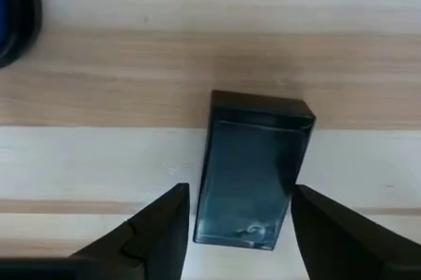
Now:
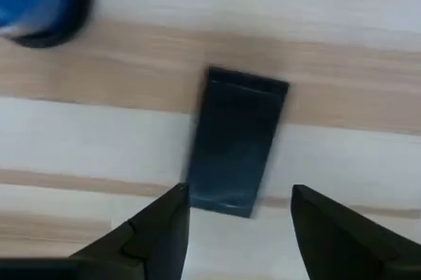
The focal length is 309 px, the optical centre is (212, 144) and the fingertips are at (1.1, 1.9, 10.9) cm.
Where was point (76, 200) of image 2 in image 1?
[68, 223]
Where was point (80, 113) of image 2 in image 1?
[54, 137]
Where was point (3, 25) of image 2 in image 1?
out of view
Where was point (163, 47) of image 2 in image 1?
[138, 54]
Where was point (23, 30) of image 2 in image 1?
out of view
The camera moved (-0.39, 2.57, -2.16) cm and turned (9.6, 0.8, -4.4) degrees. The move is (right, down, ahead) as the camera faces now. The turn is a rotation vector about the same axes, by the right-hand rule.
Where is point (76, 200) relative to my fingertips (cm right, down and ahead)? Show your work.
Same point in image 1: (68, 223)
Lens distortion: small
Without the rotation = (68, 223) rotated by (-9.6, -0.8, 4.4) degrees = (46, 269)
Shift in y = 269 - 200 = 69 px
Pixels from centre = 269 - 144 = 125 px
Depth = (focal length * move down - pixels from centre * move ahead) / shift = (309 * 2.57 - 125 * (-2.16)) / 69 = (794.13 - (-270)) / 69 = 1064.13 / 69 = 15.4 cm
Right of the camera = (x - centre x) * depth / focal length = (76 - 212) * 15.4 / 309 = -6.8 cm
Down from the camera = (y - centre y) * depth / focal length = (200 - 144) * 15.4 / 309 = 2.8 cm
From the fingertips = (right, down, depth) - fingertips = (-6.8, 2.8, 15.4) - (1.1, 1.9, 10.9) = (-7.9, 0.9, 4.5) cm
Between the fingers? no
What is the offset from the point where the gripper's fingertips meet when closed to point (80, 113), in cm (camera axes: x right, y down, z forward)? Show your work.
Same point in image 1: (54, 137)
Lens distortion: small
Without the rotation = (54, 137) rotated by (-9.6, -0.8, 4.4) degrees = (46, 177)
Shift in y = 177 - 113 = 64 px
Pixels from centre = 177 - 144 = 33 px
Depth = (focal length * move down - pixels from centre * move ahead) / shift = (309 * 2.57 - 33 * (-2.16)) / 64 = (794.13 - (-71.28)) / 64 = 865.41 / 64 = 13.5 cm
Right of the camera = (x - centre x) * depth / focal length = (80 - 212) * 13.5 / 309 = -5.8 cm
Down from the camera = (y - centre y) * depth / focal length = (113 - 144) * 13.5 / 309 = -1.4 cm
From the fingertips = (right, down, depth) - fingertips = (-5.8, -1.4, 13.5) - (1.1, 1.9, 10.9) = (-6.9, -3.3, 2.6) cm
Between the fingers? no
